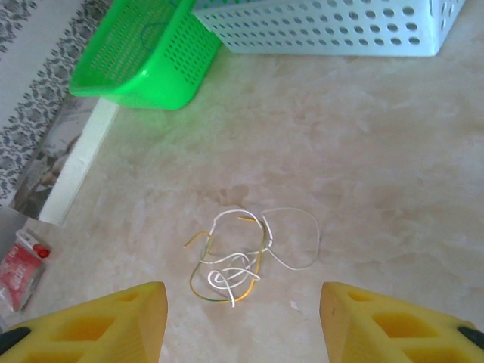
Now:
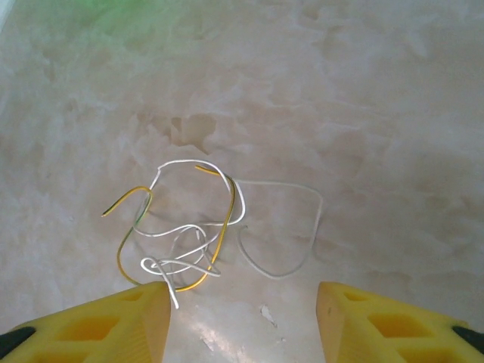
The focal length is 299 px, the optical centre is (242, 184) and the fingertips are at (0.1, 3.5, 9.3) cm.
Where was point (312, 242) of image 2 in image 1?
[317, 252]
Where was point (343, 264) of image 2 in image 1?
[338, 262]
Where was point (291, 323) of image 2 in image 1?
[310, 308]
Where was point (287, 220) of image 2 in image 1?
[300, 241]
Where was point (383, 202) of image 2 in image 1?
[357, 219]
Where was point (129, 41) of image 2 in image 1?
[187, 146]
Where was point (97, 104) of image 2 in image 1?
[168, 189]
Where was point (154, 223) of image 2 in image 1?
[213, 258]
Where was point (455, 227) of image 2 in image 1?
[401, 226]
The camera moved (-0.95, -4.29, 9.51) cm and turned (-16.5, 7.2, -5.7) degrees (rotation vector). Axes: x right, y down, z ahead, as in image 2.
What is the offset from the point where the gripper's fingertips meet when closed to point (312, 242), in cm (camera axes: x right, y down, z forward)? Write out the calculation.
Same point in image 1: (317, 252)
Lens distortion: small
Corrected for the turn = (317, 252) rotated by (16.5, -7.2, 5.7) degrees = (274, 169)
Shift in y = 169 − 242 = -73 px
Pixels from centre = 169 − 184 = -15 px
Depth = (focal length × move down − pixels from centre × move ahead) ÷ shift = (299 × (-4.29) − (-15) × 9.51) ÷ (-73) = (-1282.71 − (-142.65)) ÷ (-73) = -1140.06 ÷ (-73) = 15.6 cm
Right of the camera = (x − centre x) × depth ÷ focal length = (312 − 242) × 15.6 ÷ 299 = 3.7 cm
Down from the camera = (y − centre y) × depth ÷ focal length = (242 − 184) × 15.6 ÷ 299 = 3.0 cm
From the fingertips = (right, down, depth) − fingertips = (3.7, 3.0, 15.6) − (0.1, 3.5, 9.3) = (3.6, -0.5, 6.3) cm
Between the fingers? no
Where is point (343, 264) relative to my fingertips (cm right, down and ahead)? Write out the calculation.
Same point in image 1: (338, 262)
Lens distortion: small
Corrected for the turn = (338, 262) rotated by (16.5, -7.2, 5.7) degrees = (292, 180)
Shift in y = 180 − 264 = -84 px
Pixels from centre = 180 − 184 = -4 px
Depth = (focal length × move down − pixels from centre × move ahead) ÷ shift = (299 × (-4.29) − (-4) × 9.51) ÷ (-84) = (-1282.71 − (-38.04)) ÷ (-84) = -1244.67 ÷ (-84) = 14.8 cm
Right of the camera = (x − centre x) × depth ÷ focal length = (343 − 242) × 14.8 ÷ 299 = 5.0 cm
Down from the camera = (y − centre y) × depth ÷ focal length = (264 − 184) × 14.8 ÷ 299 = 4.0 cm
From the fingertips = (right, down, depth) − fingertips = (5.0, 4.0, 14.8) − (0.1, 3.5, 9.3) = (4.9, 0.5, 5.5) cm
Between the fingers? no
